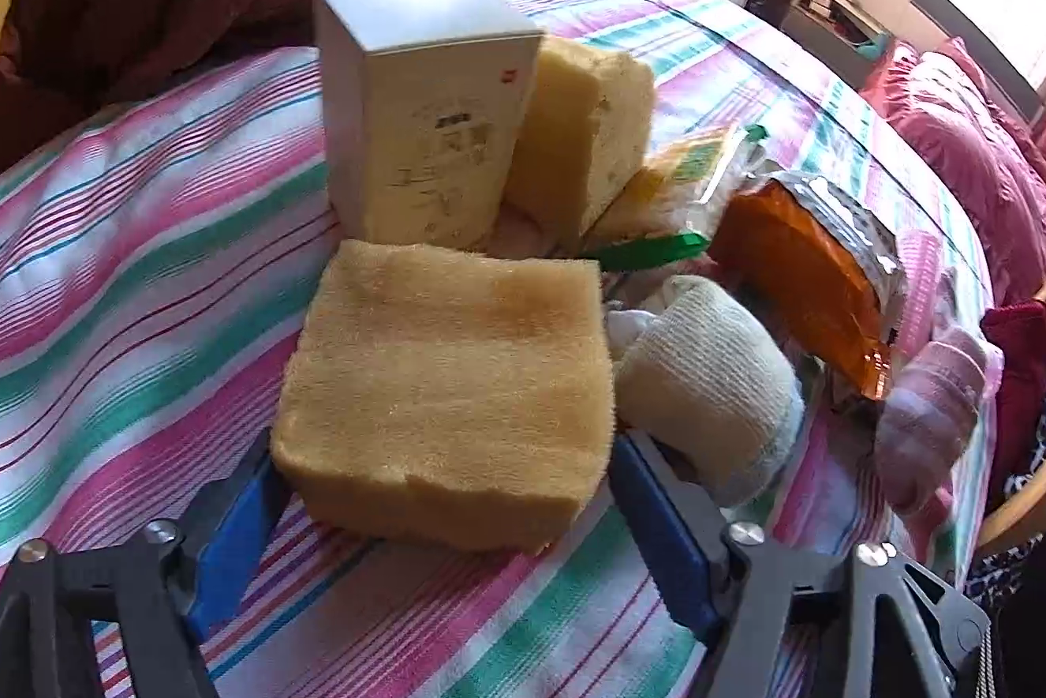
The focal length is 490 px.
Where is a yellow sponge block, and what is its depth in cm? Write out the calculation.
Pixel: (446, 404)
Edges: (284, 382), (613, 413)
Apparent size = sqrt((613 - 284)^2 + (413 - 382)^2) = 330 px
True size: about 7.1 cm
Depth = focal length * true size / apparent size = 490 * 7.1 / 330 = 10.5 cm
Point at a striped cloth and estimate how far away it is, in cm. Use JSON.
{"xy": [77, 351], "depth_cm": 14.0}
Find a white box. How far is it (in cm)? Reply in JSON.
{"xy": [428, 62], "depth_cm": 10.9}
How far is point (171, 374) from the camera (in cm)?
14.4
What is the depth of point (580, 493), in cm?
8.6
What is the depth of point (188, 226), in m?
0.177
